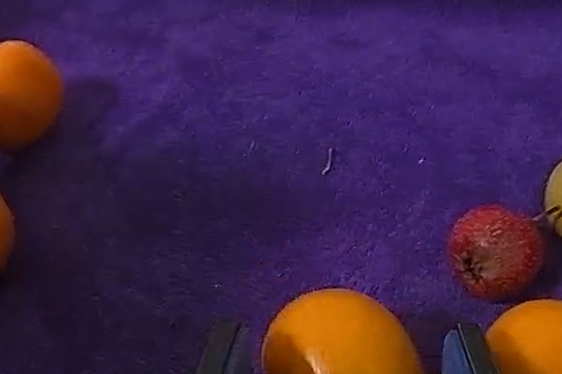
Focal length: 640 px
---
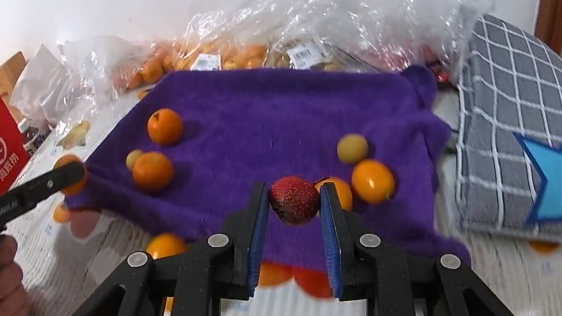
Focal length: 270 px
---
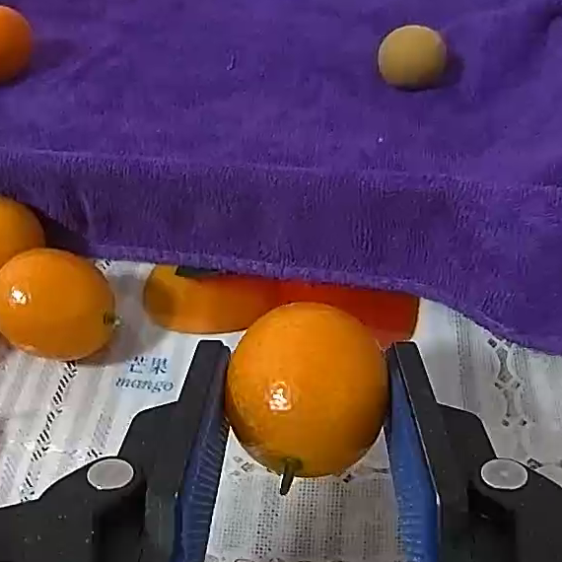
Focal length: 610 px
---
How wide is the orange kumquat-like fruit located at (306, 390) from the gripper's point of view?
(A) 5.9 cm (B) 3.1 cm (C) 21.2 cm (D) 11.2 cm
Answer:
B
